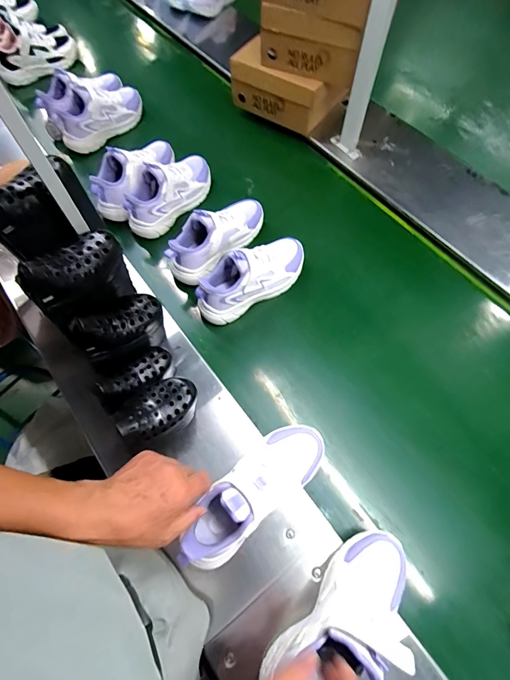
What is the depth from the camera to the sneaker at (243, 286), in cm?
68.7
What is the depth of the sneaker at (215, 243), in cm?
72.0
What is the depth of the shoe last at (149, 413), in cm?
49.3
